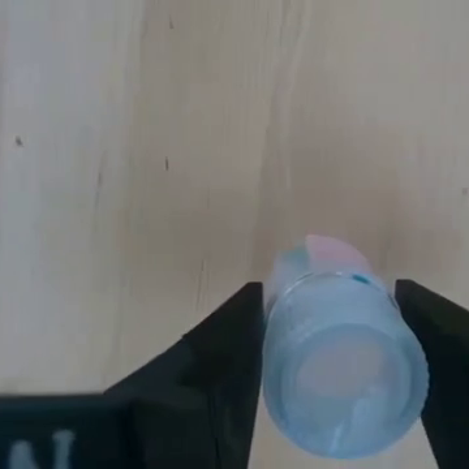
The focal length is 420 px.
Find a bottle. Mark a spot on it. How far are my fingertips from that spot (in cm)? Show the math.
Where the fingertips would meet: pixel (330, 303), depth ≈ 10.9 cm
Bottle: pixel (336, 352), depth ≈ 7.6 cm
Ahead = object depth - fingertip depth = 7.6 - 10.9 = -3.3 cm
Right of the fingertips ≈ -0.2 cm
Down from the fingertips ≈ 0.3 cm
Total distance = sqrt(ahead^2 + right^2 + down^2) = sqrt((-3.3)^2 + (-0.2)^2 + 0.3^2) = 3.3 cm
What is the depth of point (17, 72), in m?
0.149
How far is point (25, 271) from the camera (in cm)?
15.9
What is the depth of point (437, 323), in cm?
8.4
